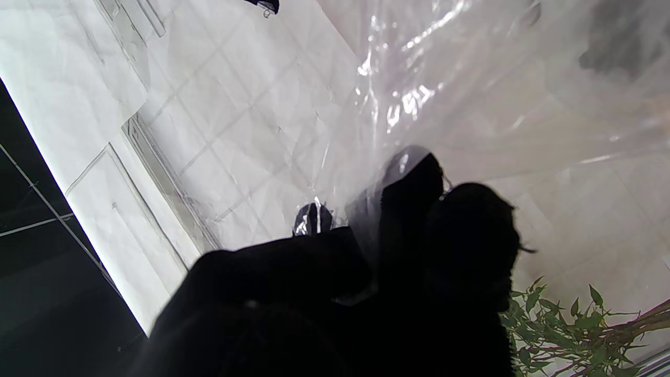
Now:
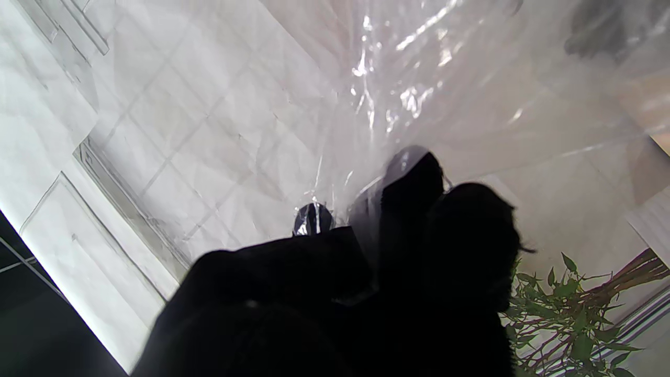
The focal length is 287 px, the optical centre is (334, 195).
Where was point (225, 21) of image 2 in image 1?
[279, 16]
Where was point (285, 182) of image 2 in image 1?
[317, 179]
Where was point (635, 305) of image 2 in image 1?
[659, 347]
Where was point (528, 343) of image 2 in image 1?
[541, 369]
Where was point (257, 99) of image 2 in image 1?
[300, 95]
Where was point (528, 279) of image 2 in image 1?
[551, 306]
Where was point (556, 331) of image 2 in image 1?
[572, 361]
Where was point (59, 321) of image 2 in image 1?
[85, 278]
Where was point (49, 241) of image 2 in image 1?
[91, 206]
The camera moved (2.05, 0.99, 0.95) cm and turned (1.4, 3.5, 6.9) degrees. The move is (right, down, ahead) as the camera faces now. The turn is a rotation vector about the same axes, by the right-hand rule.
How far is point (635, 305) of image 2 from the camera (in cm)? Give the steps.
Same point in image 1: (659, 347)
Lens distortion: too large to triangulate
Depth by eye ~ 37.8 cm
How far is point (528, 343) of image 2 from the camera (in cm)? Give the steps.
Same point in image 1: (541, 369)
Lens distortion: small
Without the rotation = (541, 369) rotated by (-1.4, -3.5, -6.9) degrees = (537, 346)
Disparity in x = 537 - 528 = 9 px, too small to triangulate
Depth by eye ~ 40.4 cm
